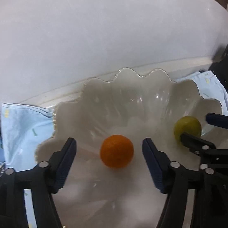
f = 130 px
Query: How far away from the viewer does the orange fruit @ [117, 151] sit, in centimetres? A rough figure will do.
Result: about 15 cm
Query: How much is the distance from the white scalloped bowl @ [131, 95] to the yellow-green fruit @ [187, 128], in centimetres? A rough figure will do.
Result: about 11 cm
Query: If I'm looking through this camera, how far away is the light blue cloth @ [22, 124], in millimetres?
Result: about 169 mm
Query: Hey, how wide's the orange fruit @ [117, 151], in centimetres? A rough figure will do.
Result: about 4 cm
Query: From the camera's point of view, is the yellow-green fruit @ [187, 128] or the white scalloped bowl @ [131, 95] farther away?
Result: the white scalloped bowl
